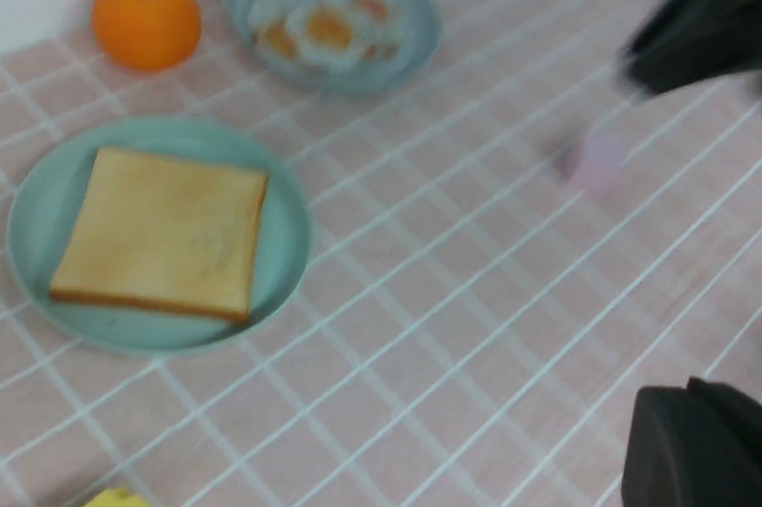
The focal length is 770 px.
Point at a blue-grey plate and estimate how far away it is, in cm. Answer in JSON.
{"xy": [131, 331], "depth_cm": 48.4}
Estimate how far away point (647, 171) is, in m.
0.70
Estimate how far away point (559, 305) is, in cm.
58.1
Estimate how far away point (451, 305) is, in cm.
55.8
